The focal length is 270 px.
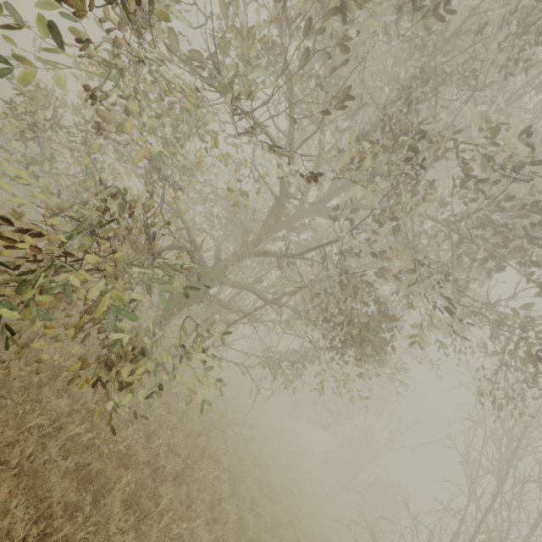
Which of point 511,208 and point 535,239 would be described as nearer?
point 535,239

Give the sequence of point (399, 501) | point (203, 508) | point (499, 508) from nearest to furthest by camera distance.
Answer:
point (203, 508)
point (499, 508)
point (399, 501)

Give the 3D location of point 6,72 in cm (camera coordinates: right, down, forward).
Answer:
(-201, -151, 206)

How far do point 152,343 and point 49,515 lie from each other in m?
2.77

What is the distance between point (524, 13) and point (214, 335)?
7271 mm

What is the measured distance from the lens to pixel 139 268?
221 centimetres

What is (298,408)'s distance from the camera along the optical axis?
989 inches

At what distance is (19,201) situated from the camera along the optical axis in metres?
3.26

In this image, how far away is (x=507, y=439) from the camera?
27.3 feet

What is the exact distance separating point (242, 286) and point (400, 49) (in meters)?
6.73

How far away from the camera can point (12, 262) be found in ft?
8.23

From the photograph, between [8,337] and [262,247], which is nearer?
[8,337]

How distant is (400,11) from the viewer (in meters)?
3.66

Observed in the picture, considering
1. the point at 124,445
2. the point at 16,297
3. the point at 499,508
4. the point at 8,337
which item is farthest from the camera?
the point at 499,508

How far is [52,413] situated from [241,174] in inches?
342

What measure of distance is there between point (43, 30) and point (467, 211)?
18.9 feet

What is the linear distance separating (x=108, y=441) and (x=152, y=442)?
1.77m

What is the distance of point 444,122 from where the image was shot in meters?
8.35

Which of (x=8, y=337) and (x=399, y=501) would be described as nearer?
(x=8, y=337)

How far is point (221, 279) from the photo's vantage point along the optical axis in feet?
25.9

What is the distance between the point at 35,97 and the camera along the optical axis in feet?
20.7

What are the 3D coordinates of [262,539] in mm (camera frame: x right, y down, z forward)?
(-256, 7712, 7797)

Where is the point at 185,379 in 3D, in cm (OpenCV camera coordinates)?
(-369, 467, 1162)
